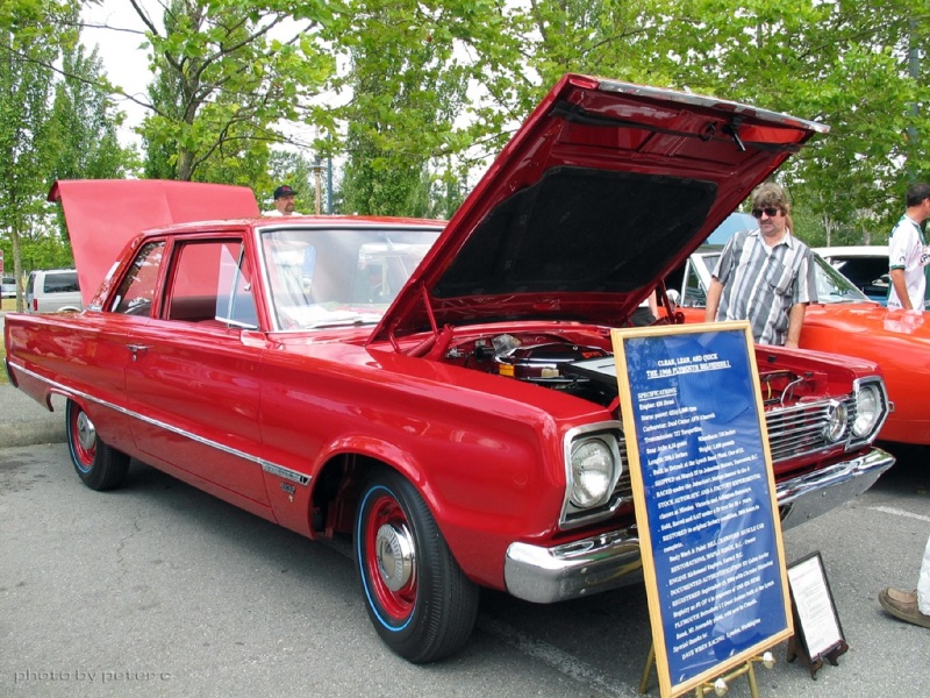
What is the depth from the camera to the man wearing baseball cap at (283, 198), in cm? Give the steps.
Edges: (263, 213), (300, 213)
True size across the view ≈ 34.2 cm
Apparent size = 300 - 263 = 37 px
Focal length ≈ 790 px
Distance = focal length · true size / apparent size = 790 · 34.2 / 37 = 730.2 cm
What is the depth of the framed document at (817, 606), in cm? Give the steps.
Edges: (791, 564), (821, 667)
True size across the view ≈ 36.6 cm
Apparent size = √((821 - 791)² + (667 - 564)²) = 107 px
Distance = focal length · true size / apparent size = 790 · 36.6 / 107 = 270.2 cm
